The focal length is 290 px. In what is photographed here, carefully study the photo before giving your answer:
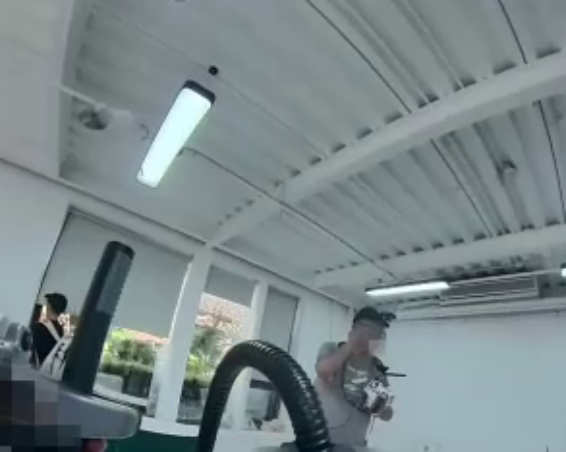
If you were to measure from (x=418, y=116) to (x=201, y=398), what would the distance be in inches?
148.31

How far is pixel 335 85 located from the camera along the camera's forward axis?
5.661 feet

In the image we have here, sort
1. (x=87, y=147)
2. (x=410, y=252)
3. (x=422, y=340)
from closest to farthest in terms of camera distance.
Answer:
(x=87, y=147)
(x=410, y=252)
(x=422, y=340)

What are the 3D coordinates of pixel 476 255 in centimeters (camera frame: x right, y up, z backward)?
(197.0, -22.2, -262.5)

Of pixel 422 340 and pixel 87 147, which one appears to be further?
pixel 422 340

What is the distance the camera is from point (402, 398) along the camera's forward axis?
3703 mm

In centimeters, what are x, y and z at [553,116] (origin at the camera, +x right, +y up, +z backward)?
(157.3, 77.3, -137.0)

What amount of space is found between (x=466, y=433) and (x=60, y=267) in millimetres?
5363

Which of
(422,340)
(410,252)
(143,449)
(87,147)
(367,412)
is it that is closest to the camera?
(367,412)

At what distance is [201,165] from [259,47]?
4.149ft

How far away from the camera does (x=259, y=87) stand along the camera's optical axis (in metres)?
1.855

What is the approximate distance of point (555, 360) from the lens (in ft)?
7.891

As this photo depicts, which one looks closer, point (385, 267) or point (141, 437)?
point (141, 437)

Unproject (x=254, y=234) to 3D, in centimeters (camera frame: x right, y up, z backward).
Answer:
(-35.8, -10.2, -365.5)

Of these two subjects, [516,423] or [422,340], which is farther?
[422,340]

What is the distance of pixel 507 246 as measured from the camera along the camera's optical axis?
2366mm

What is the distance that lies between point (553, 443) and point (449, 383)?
5.353 feet

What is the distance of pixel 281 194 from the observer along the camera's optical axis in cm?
260.2

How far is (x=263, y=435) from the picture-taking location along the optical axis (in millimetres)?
3346

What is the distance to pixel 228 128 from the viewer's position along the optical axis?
2.203 metres

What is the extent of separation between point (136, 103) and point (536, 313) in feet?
15.871

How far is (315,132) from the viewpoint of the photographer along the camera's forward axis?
207.9 centimetres

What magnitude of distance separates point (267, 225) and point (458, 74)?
240.2cm
